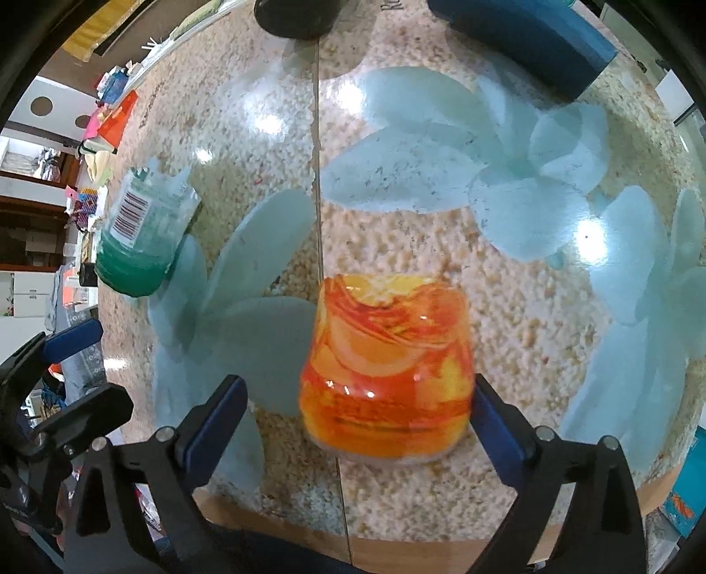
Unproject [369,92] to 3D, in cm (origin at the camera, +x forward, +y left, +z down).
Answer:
(13.1, -0.9, -12.7)

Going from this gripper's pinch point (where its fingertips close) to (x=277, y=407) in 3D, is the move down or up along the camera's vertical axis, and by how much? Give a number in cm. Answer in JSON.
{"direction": "down", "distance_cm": 2.8}

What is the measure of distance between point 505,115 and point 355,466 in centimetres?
22.1

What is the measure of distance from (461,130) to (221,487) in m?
0.31

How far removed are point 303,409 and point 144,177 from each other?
0.590 ft

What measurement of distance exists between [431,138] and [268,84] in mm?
136

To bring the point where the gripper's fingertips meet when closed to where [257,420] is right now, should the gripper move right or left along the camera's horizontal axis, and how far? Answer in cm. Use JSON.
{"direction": "left", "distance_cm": 6.4}

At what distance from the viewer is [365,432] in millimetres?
70

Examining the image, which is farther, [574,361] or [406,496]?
[406,496]

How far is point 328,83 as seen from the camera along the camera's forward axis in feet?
0.45

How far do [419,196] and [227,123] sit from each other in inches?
6.35

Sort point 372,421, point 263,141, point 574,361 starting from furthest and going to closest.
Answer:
point 263,141, point 574,361, point 372,421

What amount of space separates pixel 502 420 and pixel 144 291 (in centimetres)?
21.0

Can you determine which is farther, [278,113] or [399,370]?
[278,113]

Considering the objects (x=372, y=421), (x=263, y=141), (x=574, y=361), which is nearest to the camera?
(x=372, y=421)

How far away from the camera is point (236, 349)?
157 mm

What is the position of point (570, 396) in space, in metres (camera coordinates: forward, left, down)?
(0.104, -0.115, 0.052)

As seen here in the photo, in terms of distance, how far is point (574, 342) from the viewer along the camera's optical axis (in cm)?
10.4

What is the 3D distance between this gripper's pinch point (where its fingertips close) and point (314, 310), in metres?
0.04

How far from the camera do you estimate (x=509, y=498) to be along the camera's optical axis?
11.1cm

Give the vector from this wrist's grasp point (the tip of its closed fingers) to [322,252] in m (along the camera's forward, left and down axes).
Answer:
(0.010, 0.018, -0.062)

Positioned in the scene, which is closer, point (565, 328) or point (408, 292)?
point (408, 292)

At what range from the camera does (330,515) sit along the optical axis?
0.14 metres

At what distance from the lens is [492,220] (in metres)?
0.12

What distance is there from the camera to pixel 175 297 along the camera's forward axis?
174 mm

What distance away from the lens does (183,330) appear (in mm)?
171

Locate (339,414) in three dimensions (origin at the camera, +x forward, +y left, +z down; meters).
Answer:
(0.072, 0.005, 0.032)
